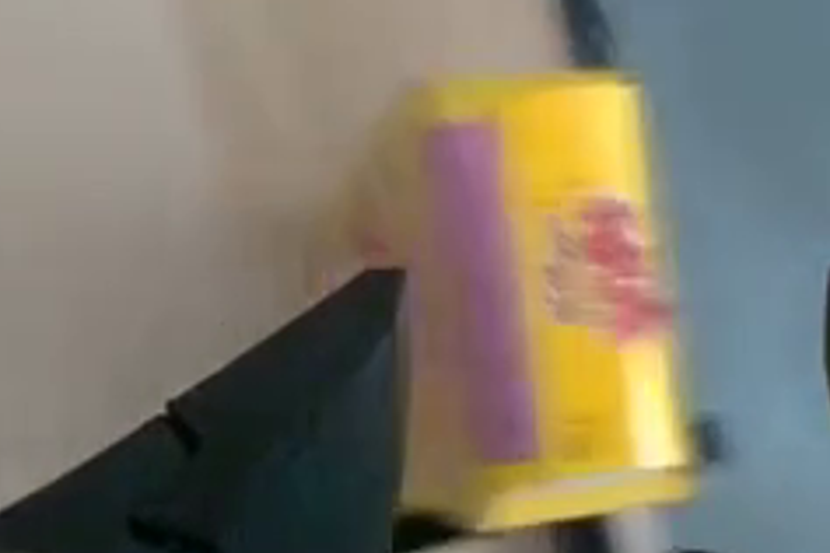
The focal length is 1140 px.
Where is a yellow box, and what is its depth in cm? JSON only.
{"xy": [499, 201], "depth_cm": 19.2}
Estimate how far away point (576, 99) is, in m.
0.197
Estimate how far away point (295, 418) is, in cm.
7.4
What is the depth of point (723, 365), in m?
1.428
